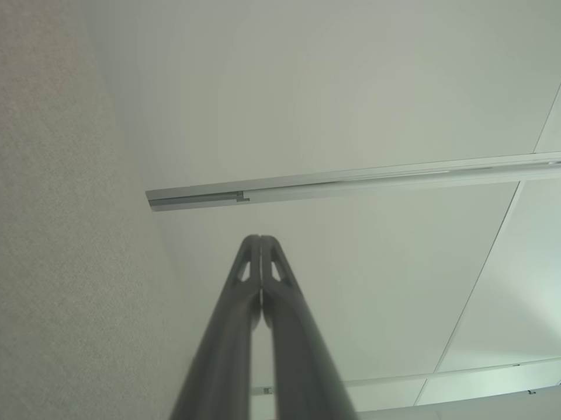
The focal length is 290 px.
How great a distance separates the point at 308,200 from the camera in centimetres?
78.8

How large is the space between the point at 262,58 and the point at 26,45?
464 mm

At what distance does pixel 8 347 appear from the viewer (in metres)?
0.149

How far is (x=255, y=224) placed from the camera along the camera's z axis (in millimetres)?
810

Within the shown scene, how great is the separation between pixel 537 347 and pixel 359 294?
1.029 m

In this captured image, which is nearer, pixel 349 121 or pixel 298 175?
pixel 349 121

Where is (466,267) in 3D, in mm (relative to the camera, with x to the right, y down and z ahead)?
(626, 195, 983)

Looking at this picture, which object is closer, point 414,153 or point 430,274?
point 414,153

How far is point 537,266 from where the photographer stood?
40.05 inches

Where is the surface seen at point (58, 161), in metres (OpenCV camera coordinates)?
(-0.176, -0.039, 0.216)

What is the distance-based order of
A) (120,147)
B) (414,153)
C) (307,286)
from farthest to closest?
(307,286) → (414,153) → (120,147)

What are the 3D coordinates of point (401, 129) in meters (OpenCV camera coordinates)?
(0.290, -0.193, 0.709)

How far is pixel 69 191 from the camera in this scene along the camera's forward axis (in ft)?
0.736

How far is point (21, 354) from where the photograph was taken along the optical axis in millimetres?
157

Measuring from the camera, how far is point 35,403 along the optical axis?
0.528 ft

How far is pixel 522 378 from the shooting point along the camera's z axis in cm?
140.5

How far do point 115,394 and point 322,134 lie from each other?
622 millimetres

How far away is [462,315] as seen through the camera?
1.115 m

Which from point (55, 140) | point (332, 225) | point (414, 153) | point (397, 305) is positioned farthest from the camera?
point (397, 305)

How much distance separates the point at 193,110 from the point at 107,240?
0.436m

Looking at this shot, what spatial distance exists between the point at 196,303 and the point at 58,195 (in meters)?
0.814

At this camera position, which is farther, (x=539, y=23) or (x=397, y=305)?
(x=397, y=305)

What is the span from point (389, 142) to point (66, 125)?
67.2 cm
